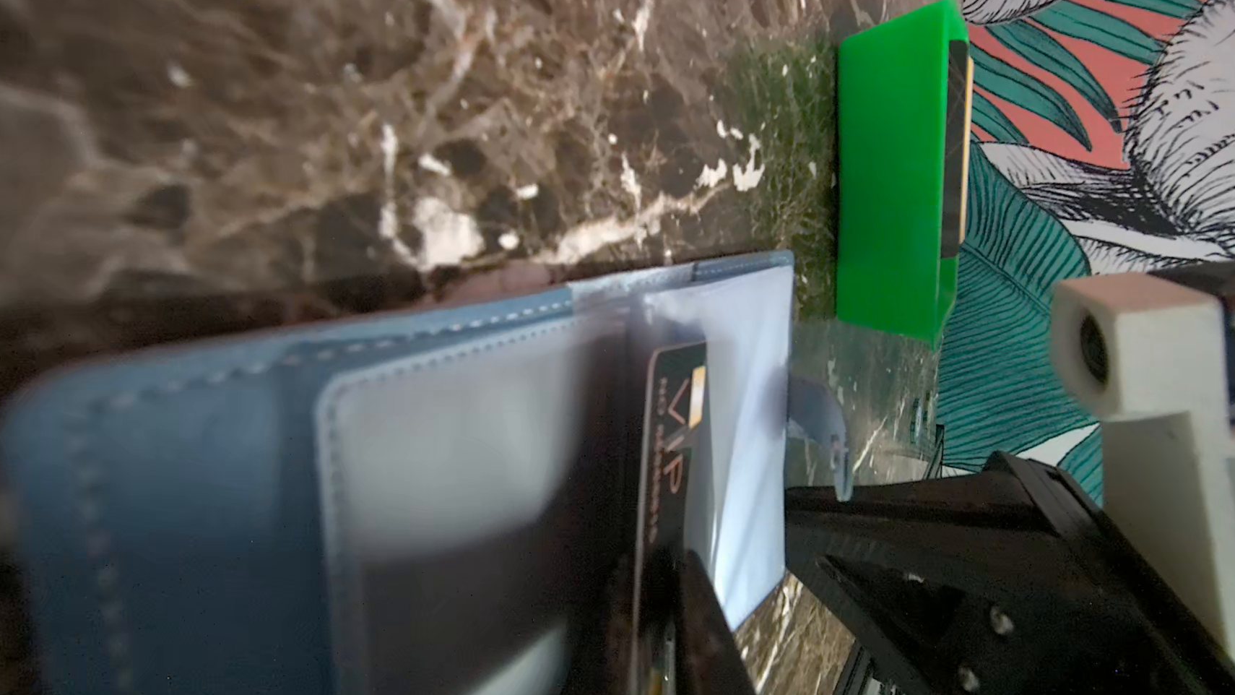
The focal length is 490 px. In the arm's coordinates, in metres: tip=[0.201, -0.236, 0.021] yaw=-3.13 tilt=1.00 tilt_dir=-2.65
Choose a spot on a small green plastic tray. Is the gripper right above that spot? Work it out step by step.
Small green plastic tray: pixel (903, 66)
Where the gripper would land: (601, 560)
Offset right in the image ≈ 0.134 m
Offset up in the image ≈ 0.126 m
Image right, in the arm's axes = (cos(yaw), sin(yaw)) = (cos(-3.13), sin(-3.13)) = (-1.000, -0.012)
Image up, in the arm's axes = (-sin(yaw), cos(yaw)) = (0.012, -1.000)
Move = offset right * image right + offset up * image up = 0.134 * (-1.000, -0.012) + 0.126 * (0.012, -1.000) = (-0.132, -0.128) m
New position = tip + move = (0.201, -0.236) + (-0.132, -0.128) = (0.069, -0.364) m
Distance to move = sqrt((-0.132)^2 + (-0.128)^2) = 0.184 m
Lined up (within 0.02 m)? 0.184 >= 0.02, so no
